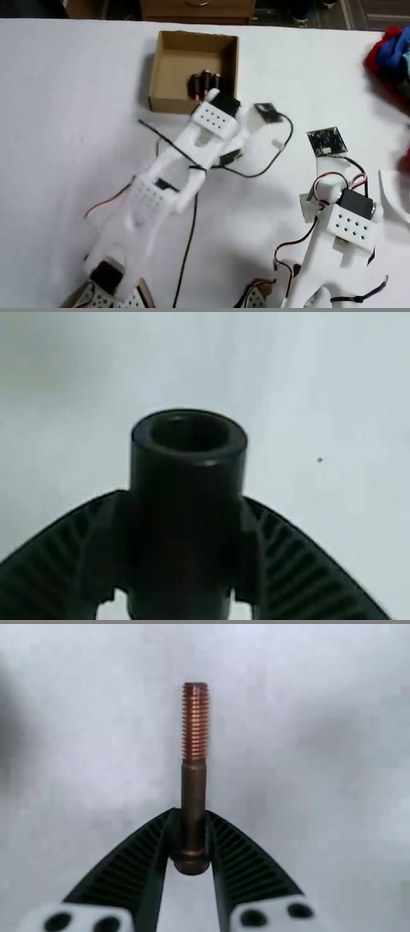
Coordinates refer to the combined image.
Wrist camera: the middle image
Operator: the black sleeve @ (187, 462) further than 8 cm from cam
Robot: yes
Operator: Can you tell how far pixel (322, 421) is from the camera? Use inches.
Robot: 6.9 in
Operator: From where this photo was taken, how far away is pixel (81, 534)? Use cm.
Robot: 12.1 cm
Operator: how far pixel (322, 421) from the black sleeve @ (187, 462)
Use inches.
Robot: 2.7 in
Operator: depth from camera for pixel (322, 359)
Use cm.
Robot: 17.1 cm
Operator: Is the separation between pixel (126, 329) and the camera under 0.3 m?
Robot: yes
